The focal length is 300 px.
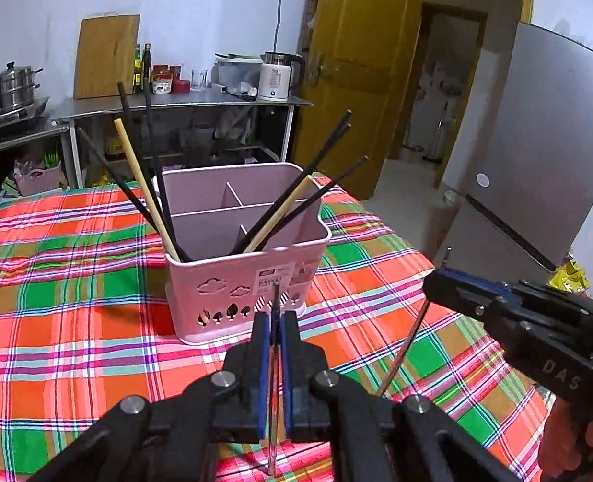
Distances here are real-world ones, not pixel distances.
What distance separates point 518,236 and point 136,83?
5.997 feet

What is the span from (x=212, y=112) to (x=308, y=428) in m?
1.68

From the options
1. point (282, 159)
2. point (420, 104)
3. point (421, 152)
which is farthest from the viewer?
point (421, 152)

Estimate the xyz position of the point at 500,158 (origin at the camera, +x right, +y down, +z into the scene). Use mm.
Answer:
(764, -304, 875)

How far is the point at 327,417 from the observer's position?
0.229 feet

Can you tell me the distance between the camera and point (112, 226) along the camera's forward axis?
1.277 feet

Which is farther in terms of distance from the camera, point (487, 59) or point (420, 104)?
point (420, 104)

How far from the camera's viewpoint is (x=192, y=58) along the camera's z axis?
1.30m

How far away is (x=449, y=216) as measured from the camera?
2385 millimetres

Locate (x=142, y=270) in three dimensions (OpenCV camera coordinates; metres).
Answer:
(-0.182, 0.035, 0.316)

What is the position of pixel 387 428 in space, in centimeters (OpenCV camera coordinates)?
(2.5, 5.0, 6.5)

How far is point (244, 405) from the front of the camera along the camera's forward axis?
2.85 inches

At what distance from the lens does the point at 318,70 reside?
1368 millimetres

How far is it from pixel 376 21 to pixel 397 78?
45.1 cm

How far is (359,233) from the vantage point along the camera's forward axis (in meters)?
0.48

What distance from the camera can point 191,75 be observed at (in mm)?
1344

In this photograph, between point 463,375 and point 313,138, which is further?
point 313,138

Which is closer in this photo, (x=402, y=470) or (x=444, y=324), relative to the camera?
(x=402, y=470)

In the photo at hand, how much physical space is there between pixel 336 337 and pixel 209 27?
164.6 centimetres

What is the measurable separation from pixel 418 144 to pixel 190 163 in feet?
10.42

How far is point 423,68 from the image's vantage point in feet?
9.43

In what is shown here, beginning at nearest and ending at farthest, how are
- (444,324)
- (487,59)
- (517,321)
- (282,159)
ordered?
(517,321), (444,324), (282,159), (487,59)

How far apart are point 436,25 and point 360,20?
7.083 feet
